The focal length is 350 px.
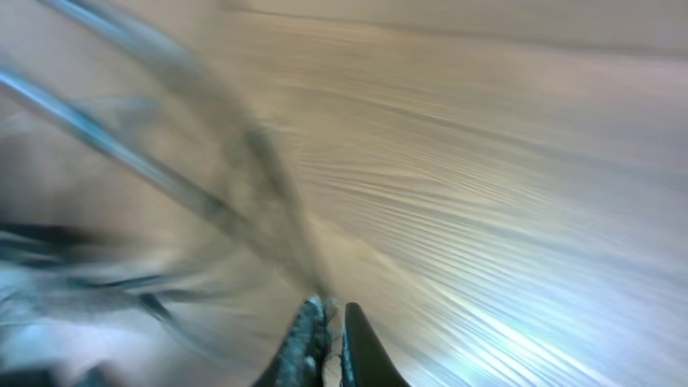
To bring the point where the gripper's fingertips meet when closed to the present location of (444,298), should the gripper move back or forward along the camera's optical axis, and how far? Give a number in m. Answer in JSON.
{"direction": "forward", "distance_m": 0.297}

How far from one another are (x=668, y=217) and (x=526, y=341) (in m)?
0.187

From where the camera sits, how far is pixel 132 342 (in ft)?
1.786

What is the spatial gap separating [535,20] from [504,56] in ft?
0.194

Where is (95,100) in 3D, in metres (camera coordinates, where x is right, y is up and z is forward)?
(-0.560, 0.208, 0.787)

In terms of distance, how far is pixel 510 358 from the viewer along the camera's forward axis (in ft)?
1.125

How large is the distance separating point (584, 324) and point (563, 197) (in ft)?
0.444

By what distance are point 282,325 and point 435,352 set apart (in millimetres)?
197

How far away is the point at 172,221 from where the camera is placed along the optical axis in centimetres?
63.1

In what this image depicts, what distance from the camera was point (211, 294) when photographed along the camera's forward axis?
0.524 m

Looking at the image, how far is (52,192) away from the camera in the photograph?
2.545ft

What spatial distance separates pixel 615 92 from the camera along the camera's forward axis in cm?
41.9

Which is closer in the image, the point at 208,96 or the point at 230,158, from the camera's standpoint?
the point at 230,158

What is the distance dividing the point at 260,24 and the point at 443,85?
0.508m

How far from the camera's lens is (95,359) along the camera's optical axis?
1.838 ft

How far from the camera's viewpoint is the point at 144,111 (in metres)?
0.854

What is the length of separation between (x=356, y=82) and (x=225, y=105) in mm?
295

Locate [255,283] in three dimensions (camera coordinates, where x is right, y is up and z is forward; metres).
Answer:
(-0.123, -0.131, 0.500)

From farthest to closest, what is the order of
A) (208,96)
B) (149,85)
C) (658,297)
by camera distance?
(149,85) → (208,96) → (658,297)

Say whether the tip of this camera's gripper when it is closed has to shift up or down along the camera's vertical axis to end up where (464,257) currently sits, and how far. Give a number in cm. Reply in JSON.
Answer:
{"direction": "down", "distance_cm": 4.1}

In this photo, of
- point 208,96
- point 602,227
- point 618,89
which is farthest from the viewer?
point 208,96

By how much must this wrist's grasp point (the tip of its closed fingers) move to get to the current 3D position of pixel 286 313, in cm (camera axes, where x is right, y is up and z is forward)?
(-7.2, -12.6, 36.5)

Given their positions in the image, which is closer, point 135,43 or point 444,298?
point 444,298

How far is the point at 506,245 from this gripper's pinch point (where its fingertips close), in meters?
0.351

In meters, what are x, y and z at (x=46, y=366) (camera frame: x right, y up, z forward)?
(-0.506, -0.300, 0.595)

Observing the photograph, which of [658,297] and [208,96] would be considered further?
[208,96]

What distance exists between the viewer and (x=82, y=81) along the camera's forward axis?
2.516 ft
